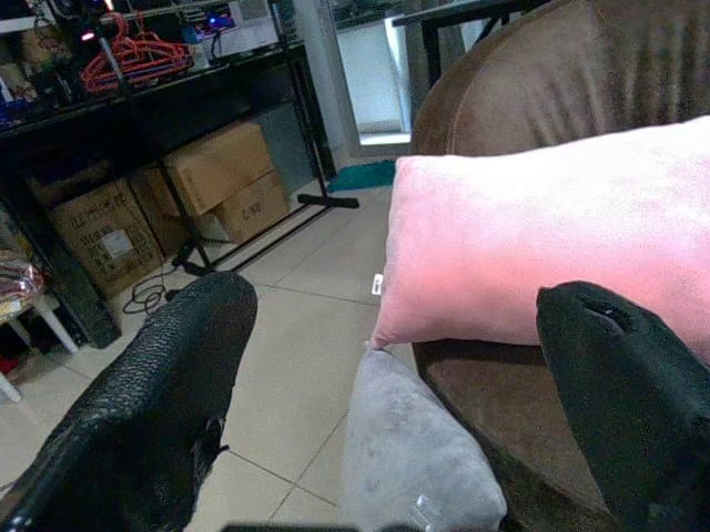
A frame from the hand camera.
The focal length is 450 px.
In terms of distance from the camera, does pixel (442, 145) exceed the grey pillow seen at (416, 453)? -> yes
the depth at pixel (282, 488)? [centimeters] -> About 89.4 centimeters.
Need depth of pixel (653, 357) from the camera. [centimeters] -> About 6.8 centimeters from the camera.
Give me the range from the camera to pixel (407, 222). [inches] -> Depth: 22.9 inches.
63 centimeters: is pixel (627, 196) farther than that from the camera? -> no
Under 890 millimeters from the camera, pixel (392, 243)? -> yes
